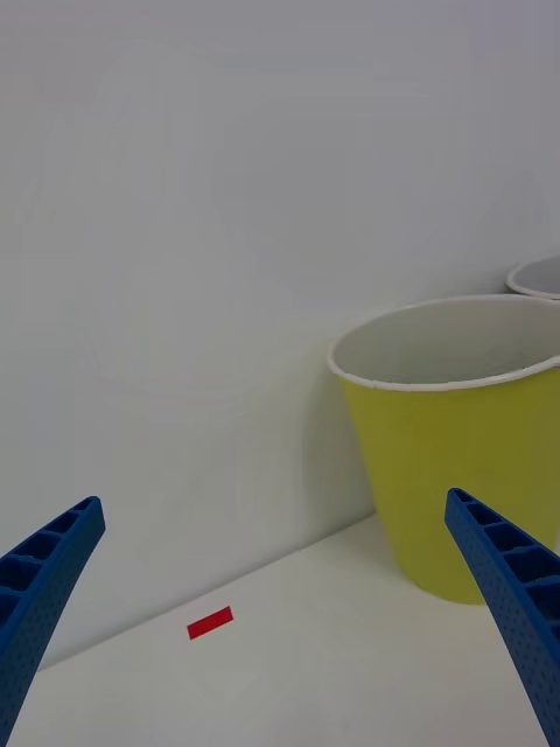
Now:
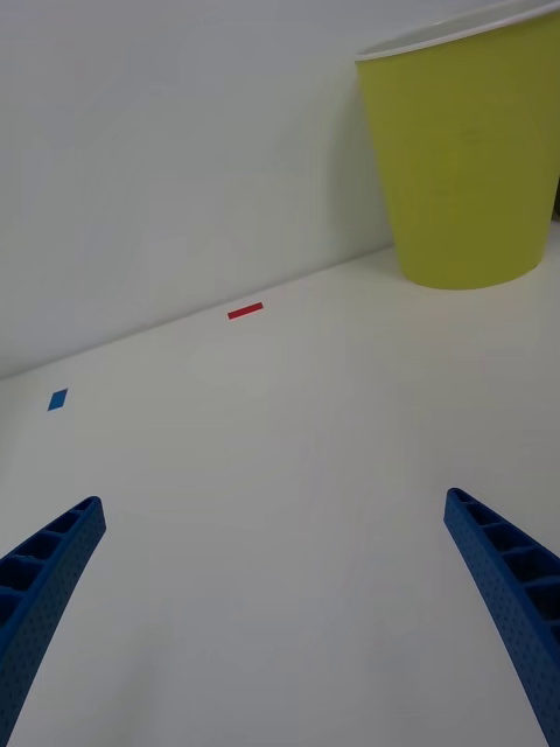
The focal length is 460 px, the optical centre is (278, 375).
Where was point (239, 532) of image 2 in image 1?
out of view
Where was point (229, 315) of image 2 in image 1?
[188, 630]
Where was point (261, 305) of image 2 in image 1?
[229, 612]
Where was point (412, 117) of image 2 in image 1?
[407, 444]
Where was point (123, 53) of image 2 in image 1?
[62, 363]
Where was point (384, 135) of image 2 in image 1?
[370, 447]
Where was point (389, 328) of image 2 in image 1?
[401, 679]
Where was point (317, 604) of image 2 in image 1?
out of view
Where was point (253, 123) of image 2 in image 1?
[215, 415]
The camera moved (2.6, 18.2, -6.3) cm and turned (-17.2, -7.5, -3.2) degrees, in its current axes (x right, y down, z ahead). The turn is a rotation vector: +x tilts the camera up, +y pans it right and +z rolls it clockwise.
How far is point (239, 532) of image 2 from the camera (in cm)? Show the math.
Same point in image 1: out of view, so can't triangulate
Depth ≈ 32.3 cm
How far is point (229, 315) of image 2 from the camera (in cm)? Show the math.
Same point in image 1: (188, 630)
Lens distortion: small
Corrected for the turn = (188, 630) rotated by (17.2, 7.5, 3.2) degrees = (247, 465)
Shift in y = 465 − 315 = 150 px
Pixels from centre = 465 − 375 = 90 px
Depth = (focal length × move down − pixels from centre × move ahead) ÷ shift = (460 × 18.2 − 90 × (-6.3)) ÷ 150 = (8372 − (-567)) ÷ 150 = 8939 ÷ 150 = 59.6 cm
